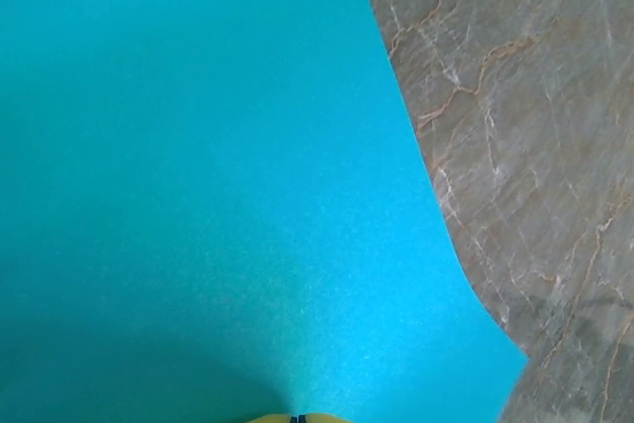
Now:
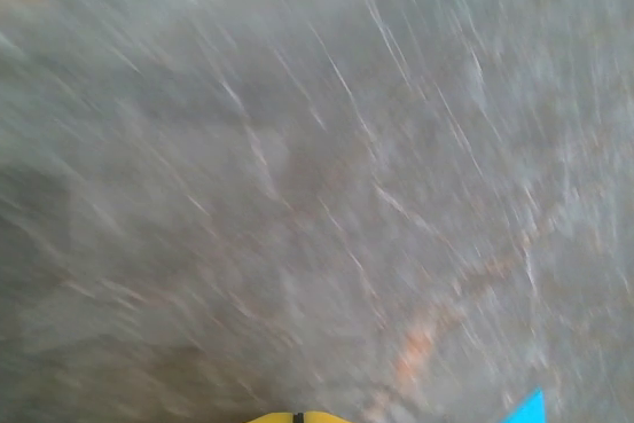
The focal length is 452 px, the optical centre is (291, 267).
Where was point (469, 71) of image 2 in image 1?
out of view
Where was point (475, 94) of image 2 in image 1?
out of view
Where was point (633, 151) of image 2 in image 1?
out of view
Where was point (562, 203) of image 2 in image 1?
out of view
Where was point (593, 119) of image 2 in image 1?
out of view
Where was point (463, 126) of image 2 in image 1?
out of view
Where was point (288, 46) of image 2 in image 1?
out of view
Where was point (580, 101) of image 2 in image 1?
out of view
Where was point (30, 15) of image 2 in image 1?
out of view
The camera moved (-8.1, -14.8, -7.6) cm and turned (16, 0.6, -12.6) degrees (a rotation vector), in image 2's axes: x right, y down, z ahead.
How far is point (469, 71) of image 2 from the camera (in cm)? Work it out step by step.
In image 1: out of view, so can't triangulate
Estimated depth ~ 12.6 cm
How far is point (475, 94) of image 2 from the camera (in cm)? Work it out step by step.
In image 1: out of view, so can't triangulate
Estimated depth ~ 12.8 cm
